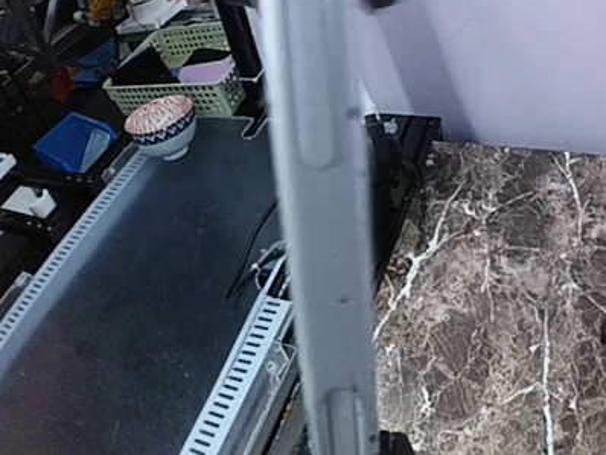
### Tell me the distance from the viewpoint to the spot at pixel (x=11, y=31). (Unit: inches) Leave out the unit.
115.5

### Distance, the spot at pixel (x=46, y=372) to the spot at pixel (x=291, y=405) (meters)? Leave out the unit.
0.322

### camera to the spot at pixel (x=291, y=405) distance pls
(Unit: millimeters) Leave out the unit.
493

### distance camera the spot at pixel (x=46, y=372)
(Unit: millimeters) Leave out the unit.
586

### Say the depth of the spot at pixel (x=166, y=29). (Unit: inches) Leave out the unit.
40.7

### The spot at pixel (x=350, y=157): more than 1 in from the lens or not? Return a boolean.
true

